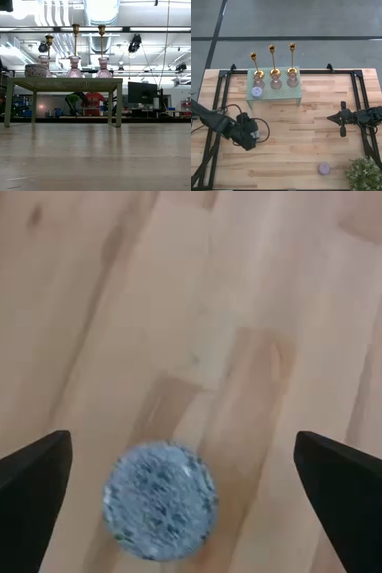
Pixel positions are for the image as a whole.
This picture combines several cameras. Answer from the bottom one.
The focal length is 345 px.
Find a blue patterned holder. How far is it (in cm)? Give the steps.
Position in the image: (161, 502)
Opposite edges: (103, 501), (217, 501)
Size in the image = 217 - 103 = 114 px
Physical size ~ 6.3 cm
Distance from the camera = focal length * physical size / size in the image = 345 * 6.3 / 114 = 19.1 cm
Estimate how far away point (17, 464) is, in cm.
8.0
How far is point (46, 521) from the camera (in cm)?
8.9
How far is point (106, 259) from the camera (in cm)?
25.4
